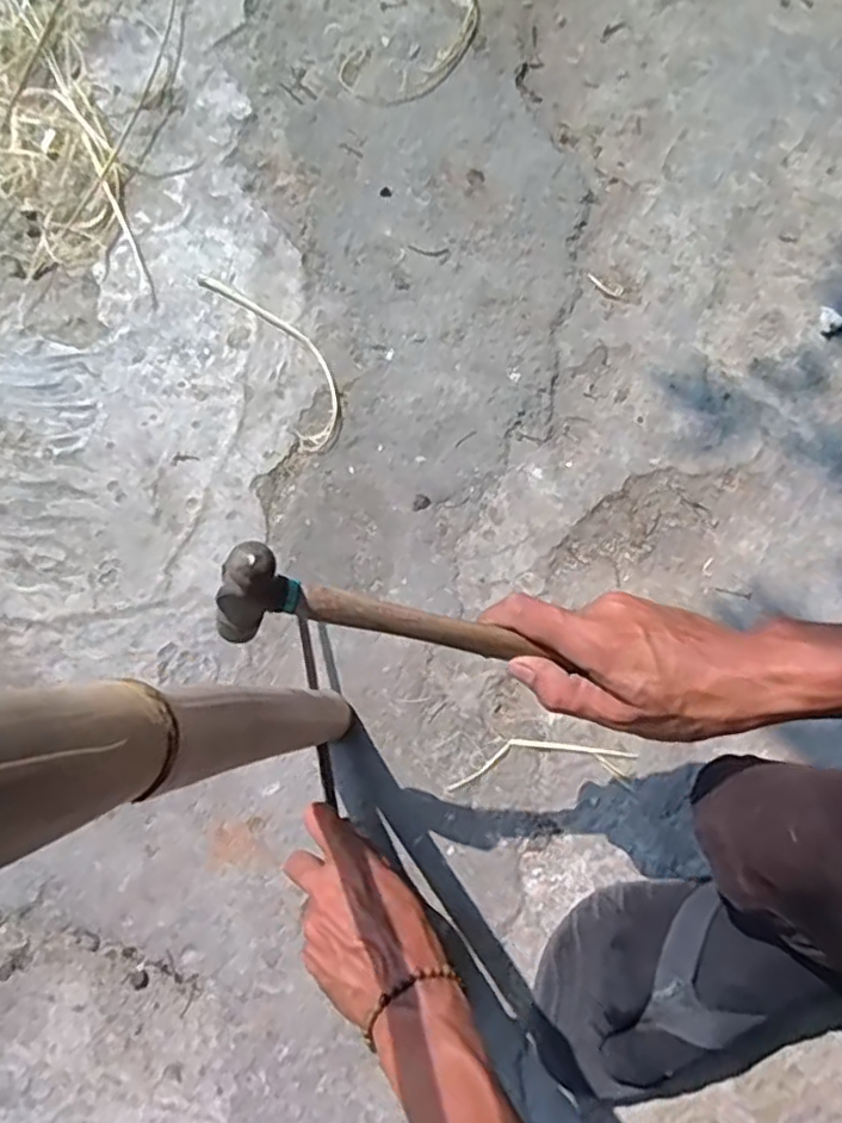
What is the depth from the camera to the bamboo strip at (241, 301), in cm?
64.3
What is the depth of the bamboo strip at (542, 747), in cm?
57.4
